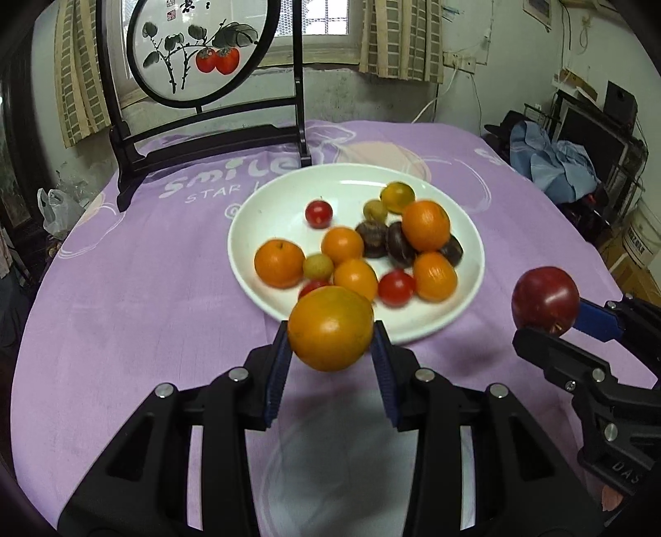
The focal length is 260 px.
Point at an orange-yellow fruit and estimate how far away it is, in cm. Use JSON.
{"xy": [330, 329], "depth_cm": 9.8}
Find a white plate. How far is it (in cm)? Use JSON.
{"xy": [263, 208], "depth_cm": 28.3}
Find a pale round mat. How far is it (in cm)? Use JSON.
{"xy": [330, 474], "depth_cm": 12.5}
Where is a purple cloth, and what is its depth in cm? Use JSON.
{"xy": [124, 289], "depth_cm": 21.5}
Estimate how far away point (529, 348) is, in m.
0.087
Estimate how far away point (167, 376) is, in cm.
16.3
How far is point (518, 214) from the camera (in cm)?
30.6
